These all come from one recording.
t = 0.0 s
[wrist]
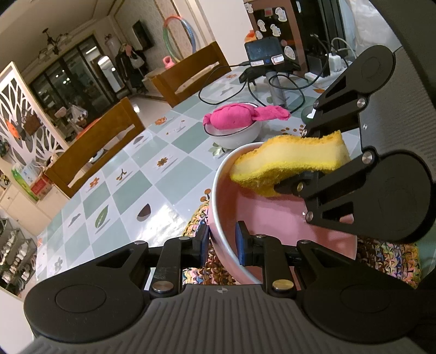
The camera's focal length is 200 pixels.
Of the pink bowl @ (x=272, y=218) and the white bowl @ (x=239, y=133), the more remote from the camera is the white bowl.
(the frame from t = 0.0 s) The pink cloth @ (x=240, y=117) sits 34 cm from the camera.
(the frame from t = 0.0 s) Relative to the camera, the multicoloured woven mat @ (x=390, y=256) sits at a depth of 17 cm.
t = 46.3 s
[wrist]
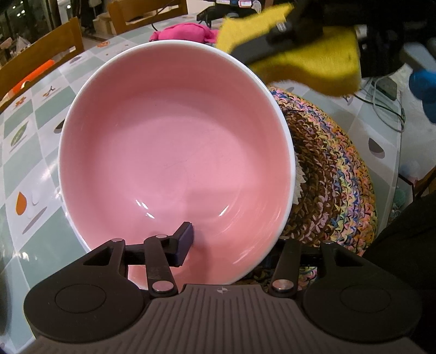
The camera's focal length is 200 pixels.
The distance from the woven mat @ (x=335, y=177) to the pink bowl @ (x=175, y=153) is 18 cm.
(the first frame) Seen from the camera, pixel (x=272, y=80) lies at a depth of 43 cm.
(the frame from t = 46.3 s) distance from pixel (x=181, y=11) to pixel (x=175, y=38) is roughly 69 cm
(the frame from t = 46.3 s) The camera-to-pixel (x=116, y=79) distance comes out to 10 cm.
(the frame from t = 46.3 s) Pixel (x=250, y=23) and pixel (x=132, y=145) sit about 13 cm from each other.
